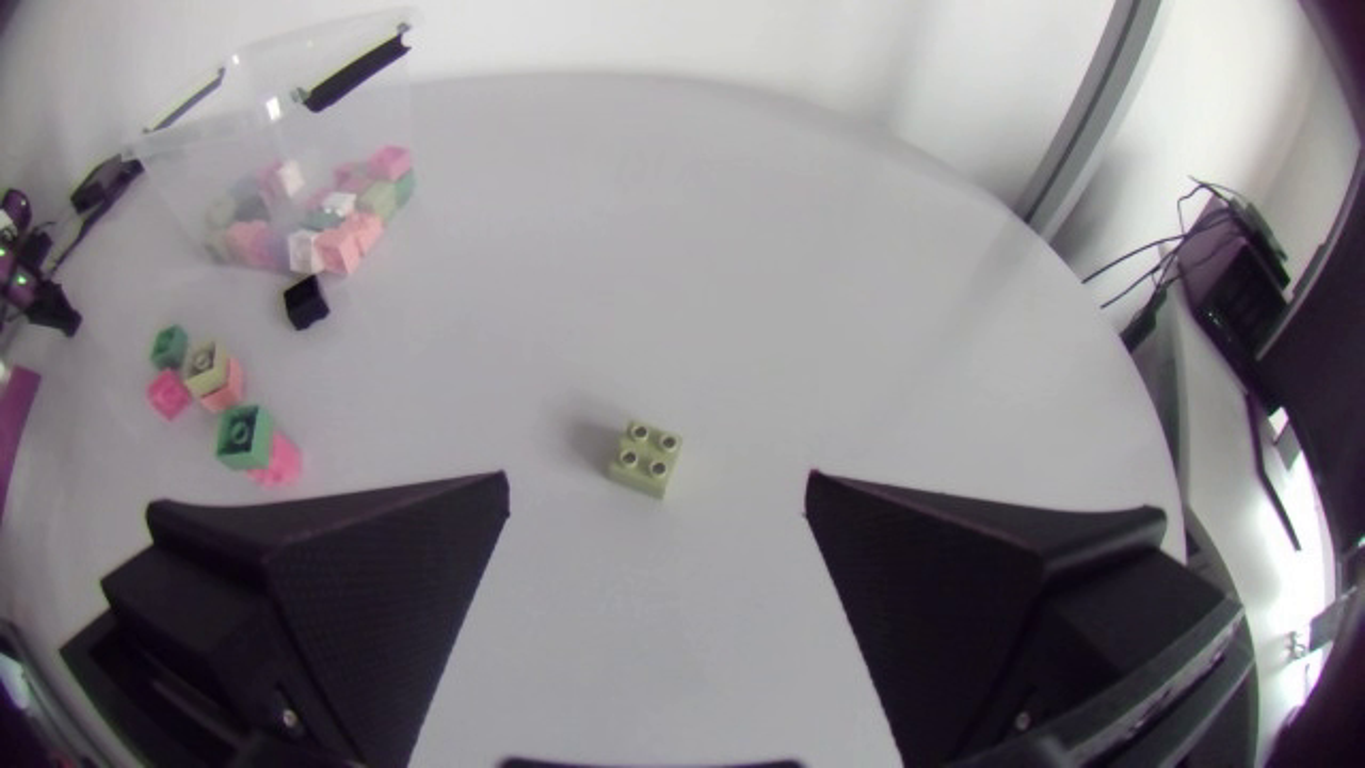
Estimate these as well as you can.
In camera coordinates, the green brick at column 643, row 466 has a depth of 248 millimetres.
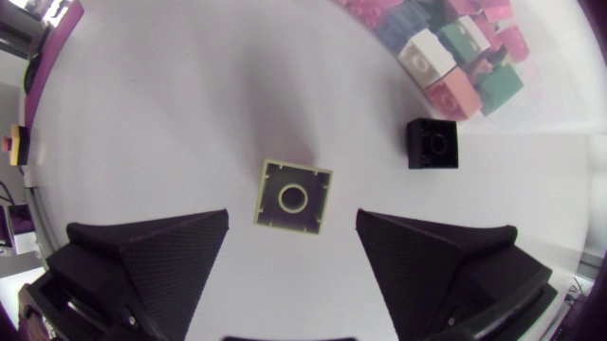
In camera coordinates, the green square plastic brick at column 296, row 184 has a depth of 100 millimetres.
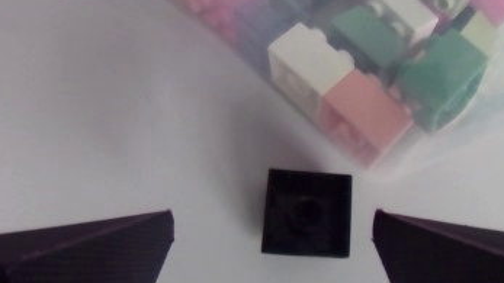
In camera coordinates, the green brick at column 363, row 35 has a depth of 138 millimetres.
